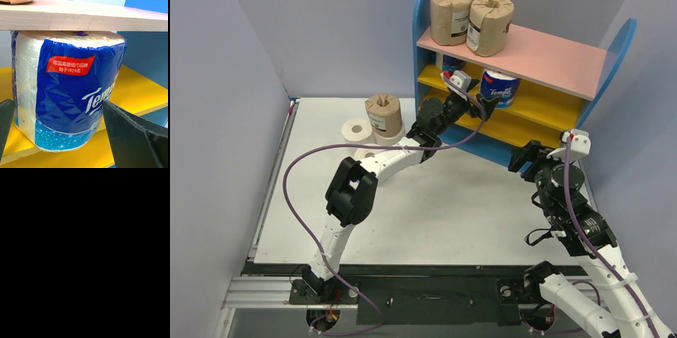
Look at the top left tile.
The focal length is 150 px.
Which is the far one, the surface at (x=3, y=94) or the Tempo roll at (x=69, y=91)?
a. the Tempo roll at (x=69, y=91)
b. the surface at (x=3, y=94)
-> b
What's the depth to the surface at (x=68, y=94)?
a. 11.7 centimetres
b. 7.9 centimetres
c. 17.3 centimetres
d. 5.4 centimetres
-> a
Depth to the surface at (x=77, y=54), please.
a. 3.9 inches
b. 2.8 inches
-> a
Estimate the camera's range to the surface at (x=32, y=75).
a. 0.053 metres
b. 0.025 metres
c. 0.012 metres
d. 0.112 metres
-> d
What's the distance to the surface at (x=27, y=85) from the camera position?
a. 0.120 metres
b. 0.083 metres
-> a
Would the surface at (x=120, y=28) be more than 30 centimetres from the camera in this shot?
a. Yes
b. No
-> b
